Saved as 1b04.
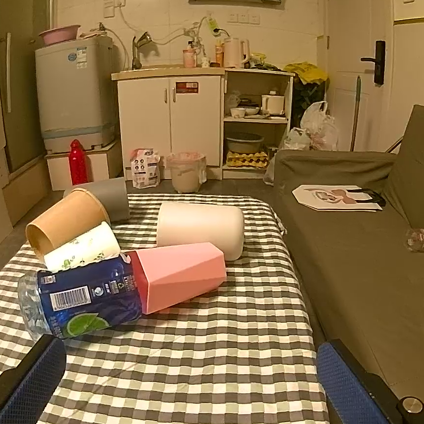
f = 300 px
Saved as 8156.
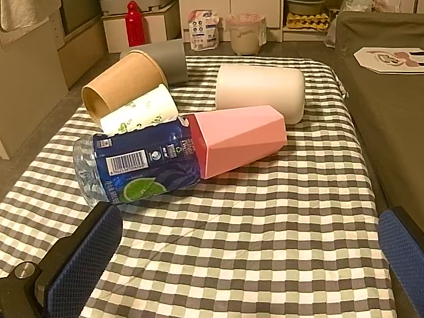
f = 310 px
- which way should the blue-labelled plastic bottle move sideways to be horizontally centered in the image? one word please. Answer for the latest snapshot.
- Right.
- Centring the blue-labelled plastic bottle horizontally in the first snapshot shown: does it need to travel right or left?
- Right.
